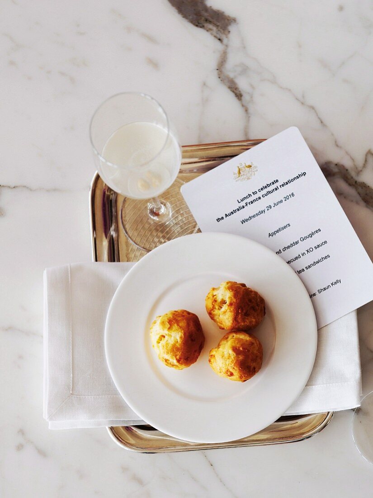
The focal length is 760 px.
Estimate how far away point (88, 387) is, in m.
0.808
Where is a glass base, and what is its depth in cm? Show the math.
Location: (156, 224)
Edges: (123, 228), (190, 212)
Size in pixels = sqrt((190 - 123)^2 + (228 - 212)^2) = 69 px
True size: about 7.7 cm
Distance from the camera = focal length * true size / size in pixels = 760 * 7.7 / 69 = 84.8 cm
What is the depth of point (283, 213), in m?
0.830
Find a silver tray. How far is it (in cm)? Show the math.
Location: (124, 249)
Edges: (97, 174), (224, 446)
Size in pixels = sqrt((224 - 97)^2 + (446 - 174)^2) = 300 px
True size: about 33.2 cm
Distance from the camera = focal length * true size / size in pixels = 760 * 33.2 / 300 = 84.1 cm
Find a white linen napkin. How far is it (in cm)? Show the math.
Location: (91, 372)
Edges: (44, 342), (359, 375)
Size in pixels = sqrt((359 - 44)^2 + (375 - 342)^2) = 317 px
True size: about 33.8 cm
Distance from the camera = focal length * true size / size in pixels = 760 * 33.8 / 317 = 81.0 cm
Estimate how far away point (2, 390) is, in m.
0.855
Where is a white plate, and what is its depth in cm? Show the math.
Location: (197, 382)
Edges: (142, 418), (279, 258)
Size in pixels = sqrt((279 - 142)^2 + (418 - 258)^2) = 211 px
True size: about 22.1 cm
Distance from the camera = focal length * true size / size in pixels = 760 * 22.1 / 211 = 79.6 cm
